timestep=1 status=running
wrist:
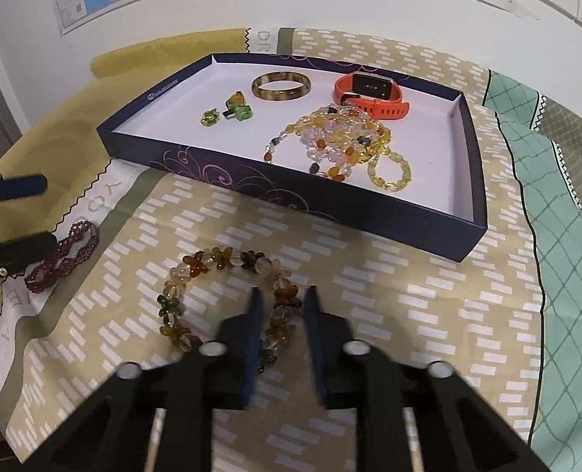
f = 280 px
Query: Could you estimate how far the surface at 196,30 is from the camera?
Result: 35.3 cm
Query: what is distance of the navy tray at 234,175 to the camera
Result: 16.0 cm
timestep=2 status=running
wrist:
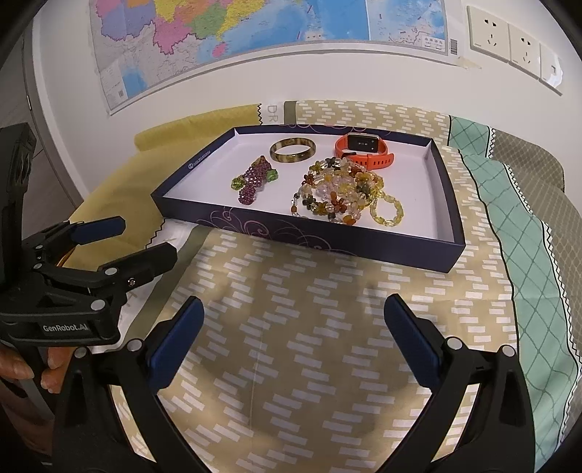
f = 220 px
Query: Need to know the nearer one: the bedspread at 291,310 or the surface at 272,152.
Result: The bedspread at 291,310
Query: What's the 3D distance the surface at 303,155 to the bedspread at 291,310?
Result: 19.2 cm
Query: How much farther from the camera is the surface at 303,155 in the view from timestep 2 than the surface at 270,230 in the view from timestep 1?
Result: 10.8 cm
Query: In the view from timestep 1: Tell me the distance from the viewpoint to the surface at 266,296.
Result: 13.2 cm
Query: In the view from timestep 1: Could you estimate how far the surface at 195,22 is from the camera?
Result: 34.0 cm
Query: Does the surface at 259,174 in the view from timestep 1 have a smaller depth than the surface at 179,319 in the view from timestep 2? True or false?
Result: False
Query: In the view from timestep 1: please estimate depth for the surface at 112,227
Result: 16.1 cm
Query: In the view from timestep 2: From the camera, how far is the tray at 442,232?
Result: 15.6 cm
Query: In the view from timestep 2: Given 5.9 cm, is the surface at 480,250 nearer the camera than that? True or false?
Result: False
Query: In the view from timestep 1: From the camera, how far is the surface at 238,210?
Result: 16.4 cm
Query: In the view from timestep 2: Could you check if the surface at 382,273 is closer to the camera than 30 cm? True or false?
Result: True
